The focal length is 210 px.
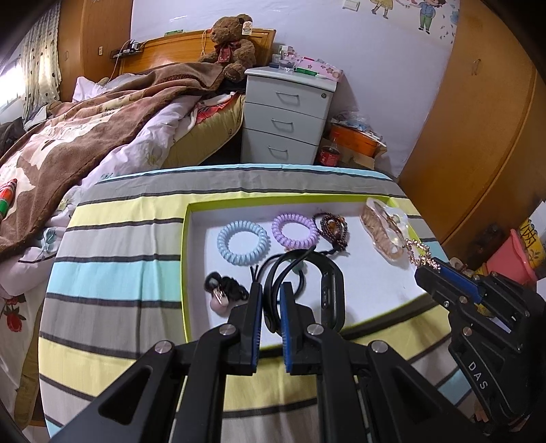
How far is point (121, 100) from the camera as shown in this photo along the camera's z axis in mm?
654

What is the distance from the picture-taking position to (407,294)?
21.0 cm

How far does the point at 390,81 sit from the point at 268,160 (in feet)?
3.074

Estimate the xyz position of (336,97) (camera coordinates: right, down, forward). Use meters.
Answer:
(0.414, -0.855, 1.055)

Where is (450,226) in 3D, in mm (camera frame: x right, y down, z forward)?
(694, -33, 583)

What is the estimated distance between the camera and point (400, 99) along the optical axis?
2.994 ft

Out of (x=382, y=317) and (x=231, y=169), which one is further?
(x=231, y=169)

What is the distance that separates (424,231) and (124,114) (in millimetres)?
996

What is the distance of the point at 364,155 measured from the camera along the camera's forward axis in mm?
1063

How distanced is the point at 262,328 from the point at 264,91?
94.1 centimetres

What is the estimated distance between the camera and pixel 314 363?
0.065 metres

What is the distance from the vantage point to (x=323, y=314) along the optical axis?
0.137m

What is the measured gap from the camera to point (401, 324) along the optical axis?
0.185 metres

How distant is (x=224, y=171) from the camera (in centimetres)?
30.5

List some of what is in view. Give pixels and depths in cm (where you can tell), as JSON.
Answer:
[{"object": "white tray", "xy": [375, 289], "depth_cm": 21.0}, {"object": "blue coil hair tie", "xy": [242, 243]}, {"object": "dark bead bracelet", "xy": [332, 228]}, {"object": "purple coil hair tie", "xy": [293, 231]}, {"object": "striped cloth", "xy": [119, 245], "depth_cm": 19.8}, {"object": "black wristband", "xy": [329, 289], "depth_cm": 14.0}]

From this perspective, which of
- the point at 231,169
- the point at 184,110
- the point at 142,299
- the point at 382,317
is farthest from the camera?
the point at 184,110

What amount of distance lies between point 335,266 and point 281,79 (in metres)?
0.893

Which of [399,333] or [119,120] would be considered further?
[119,120]
